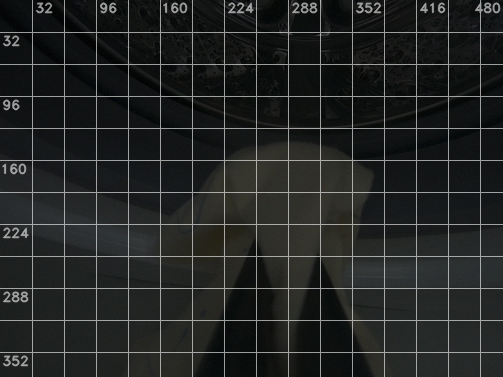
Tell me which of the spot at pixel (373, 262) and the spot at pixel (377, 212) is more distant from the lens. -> The spot at pixel (373, 262).
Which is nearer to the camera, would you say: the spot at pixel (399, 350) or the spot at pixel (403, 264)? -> The spot at pixel (403, 264).
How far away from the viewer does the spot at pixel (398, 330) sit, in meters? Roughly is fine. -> About 0.39 m.
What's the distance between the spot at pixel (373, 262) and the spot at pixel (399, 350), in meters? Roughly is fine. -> About 0.28 m.
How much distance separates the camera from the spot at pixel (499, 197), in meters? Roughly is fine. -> About 0.12 m.
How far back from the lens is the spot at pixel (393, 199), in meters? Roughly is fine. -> About 0.15 m.
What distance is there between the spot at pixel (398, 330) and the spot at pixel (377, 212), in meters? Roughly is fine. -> About 0.36 m.
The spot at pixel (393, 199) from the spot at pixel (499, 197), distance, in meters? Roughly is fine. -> About 0.05 m.
